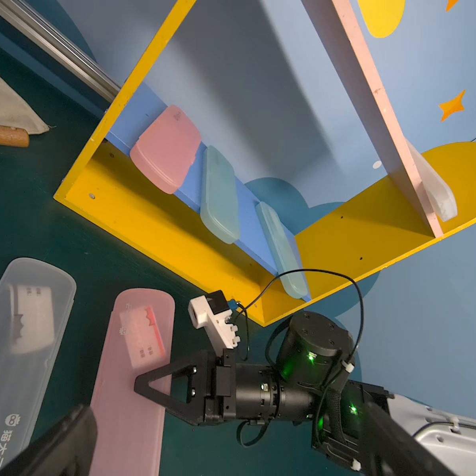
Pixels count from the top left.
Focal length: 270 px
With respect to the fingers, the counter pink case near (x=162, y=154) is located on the left.
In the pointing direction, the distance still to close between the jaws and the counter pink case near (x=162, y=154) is 0.312 metres.
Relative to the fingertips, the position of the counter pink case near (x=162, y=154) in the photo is higher.
